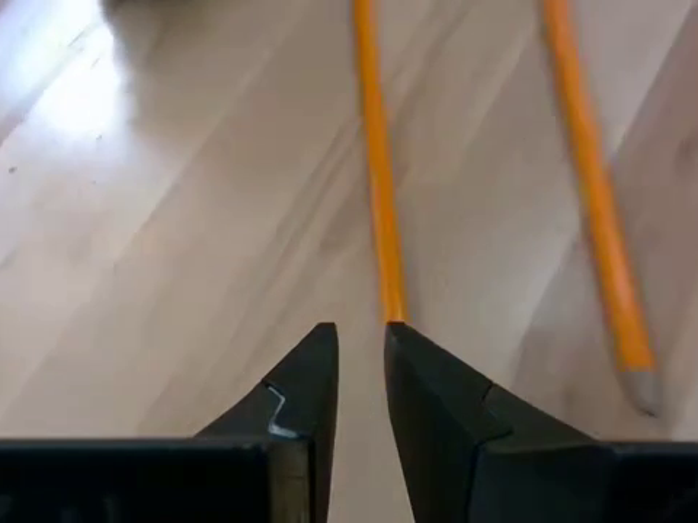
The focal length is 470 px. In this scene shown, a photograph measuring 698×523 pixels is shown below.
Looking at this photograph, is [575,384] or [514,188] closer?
[575,384]

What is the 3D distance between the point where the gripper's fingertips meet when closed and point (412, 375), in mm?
28

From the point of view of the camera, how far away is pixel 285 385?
0.239ft

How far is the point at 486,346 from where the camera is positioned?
14.5cm

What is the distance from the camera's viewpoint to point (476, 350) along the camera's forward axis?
0.14 metres

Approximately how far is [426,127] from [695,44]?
98mm

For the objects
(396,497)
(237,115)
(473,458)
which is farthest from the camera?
(237,115)

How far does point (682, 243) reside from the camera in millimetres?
148

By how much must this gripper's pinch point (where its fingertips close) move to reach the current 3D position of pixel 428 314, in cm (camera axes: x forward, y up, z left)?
(4.1, 0.3, -2.0)

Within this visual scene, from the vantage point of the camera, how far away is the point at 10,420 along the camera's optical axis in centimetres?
15.7

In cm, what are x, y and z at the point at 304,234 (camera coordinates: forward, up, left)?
(16.7, 0.9, 1.6)

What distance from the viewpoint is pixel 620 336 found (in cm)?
13.8

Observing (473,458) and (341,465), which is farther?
(341,465)

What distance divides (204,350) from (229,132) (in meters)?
0.09

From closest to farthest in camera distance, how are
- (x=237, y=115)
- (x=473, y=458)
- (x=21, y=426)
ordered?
(x=473, y=458)
(x=21, y=426)
(x=237, y=115)

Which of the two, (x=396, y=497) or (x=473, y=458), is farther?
(x=396, y=497)

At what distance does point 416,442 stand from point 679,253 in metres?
0.12

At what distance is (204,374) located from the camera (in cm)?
15.4

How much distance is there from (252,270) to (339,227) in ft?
0.11

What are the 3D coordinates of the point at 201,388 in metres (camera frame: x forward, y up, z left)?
(0.152, -0.042, 0.049)

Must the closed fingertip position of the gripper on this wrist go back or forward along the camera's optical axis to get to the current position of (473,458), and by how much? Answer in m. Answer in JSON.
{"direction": "back", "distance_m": 0.049}

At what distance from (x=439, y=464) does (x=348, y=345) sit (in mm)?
80

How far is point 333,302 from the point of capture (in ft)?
0.51

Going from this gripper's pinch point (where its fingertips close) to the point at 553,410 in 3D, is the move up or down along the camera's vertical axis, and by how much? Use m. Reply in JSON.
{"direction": "down", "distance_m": 0.022}

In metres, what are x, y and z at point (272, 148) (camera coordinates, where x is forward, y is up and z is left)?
(0.181, 0.044, 0.030)

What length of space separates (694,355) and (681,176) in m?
0.06

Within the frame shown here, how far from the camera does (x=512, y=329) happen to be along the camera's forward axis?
0.478ft
